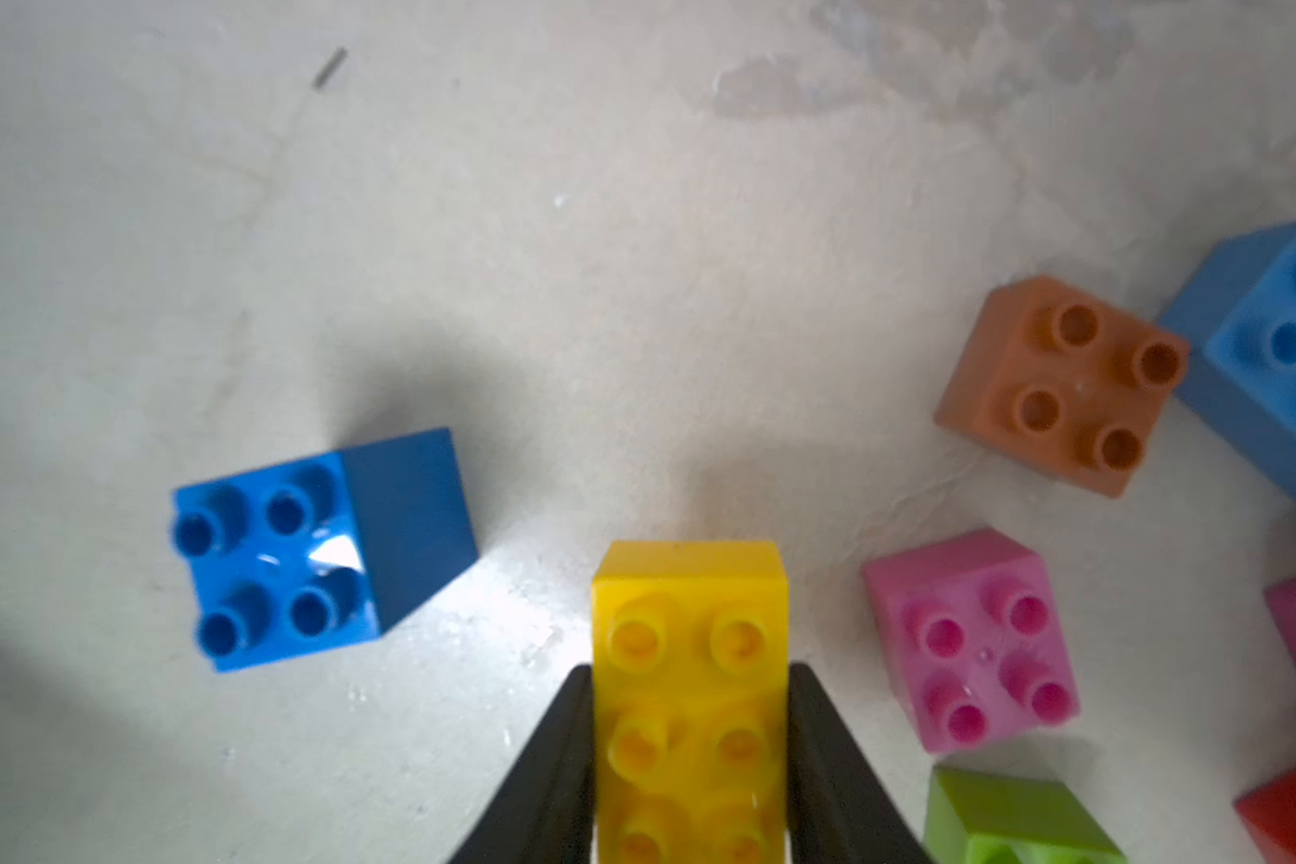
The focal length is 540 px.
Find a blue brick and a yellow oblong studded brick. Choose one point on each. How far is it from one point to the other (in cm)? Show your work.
Blue brick: pixel (321, 543), depth ≈ 9.5 cm
Yellow oblong studded brick: pixel (687, 619), depth ≈ 9.0 cm
Difference in the image plane ≈ 6.6 cm
Depth difference = 9.5 - 9.0 = 0.5 cm
Straight-line distance = √(difference in the image plane² + depth difference²) = √(6.6² + 0.5²) = 6.6 cm
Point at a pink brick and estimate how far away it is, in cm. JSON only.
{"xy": [964, 606], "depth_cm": 10.7}
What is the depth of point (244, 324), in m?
0.13
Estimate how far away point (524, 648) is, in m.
0.13
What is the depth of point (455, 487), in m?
0.13
